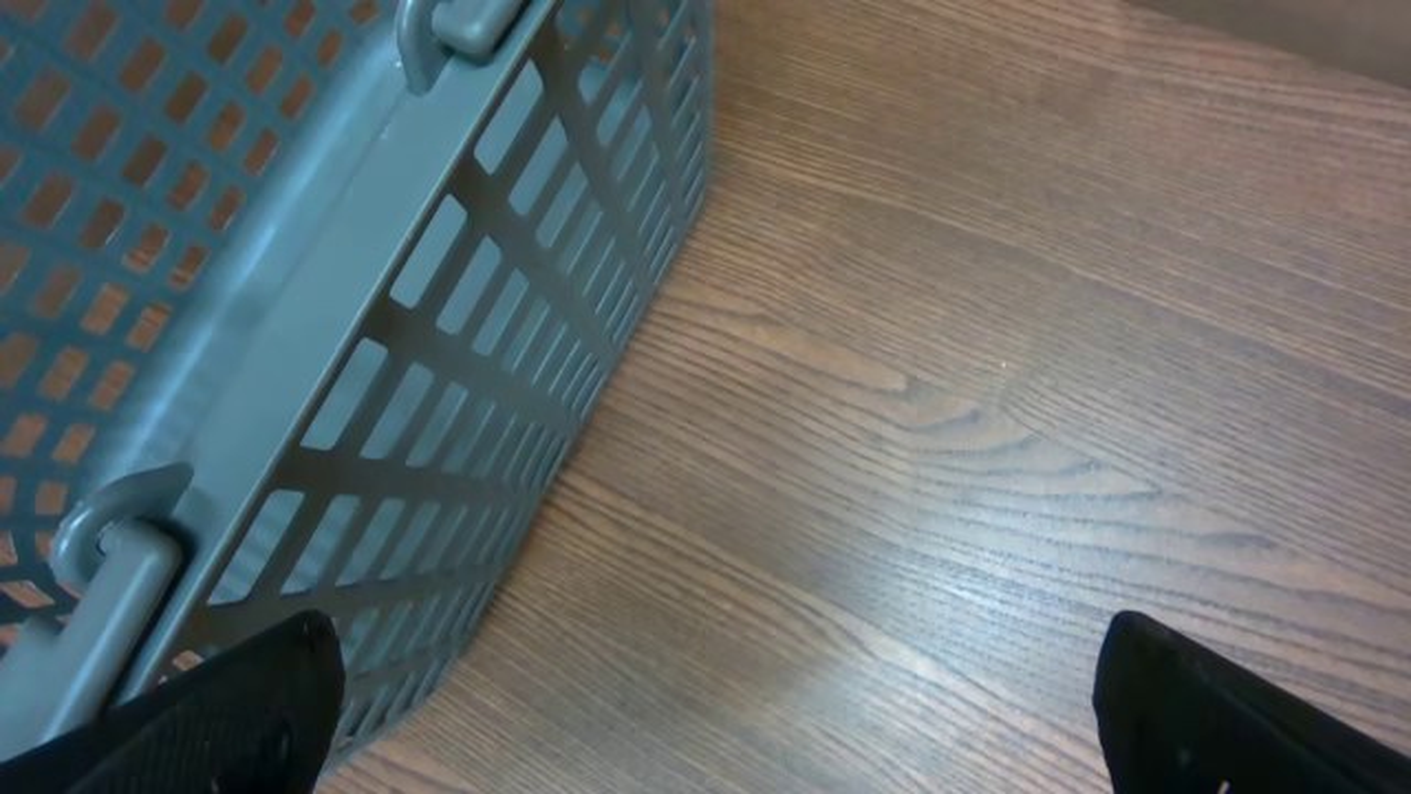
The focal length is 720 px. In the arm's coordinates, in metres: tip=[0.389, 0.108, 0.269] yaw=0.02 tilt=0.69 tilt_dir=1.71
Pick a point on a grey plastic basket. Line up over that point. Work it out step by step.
Grey plastic basket: pixel (345, 223)
Where the gripper would land: (757, 590)
Error right in the image ≈ -0.067 m
Error up in the image ≈ 0.071 m
Image right, in the arm's axes = (cos(yaw), sin(yaw)) = (cos(0.02), sin(0.02)) = (1.000, 0.020)
Image up, in the arm's axes = (-sin(yaw), cos(yaw)) = (-0.020, 1.000)
Move = error right × image right + error up × image up = -0.067 × (1.000, 0.020) + 0.071 × (-0.020, 1.000) = (-0.068, 0.070) m
Goal = tip + move = (0.389, 0.108) + (-0.068, 0.070) = (0.321, 0.178) m
Distance to move = √((-0.068)² + 0.070²) = 0.098 m
Lined up to begin with (within 0.02 m)? 0.098 ≥ 0.02, so no
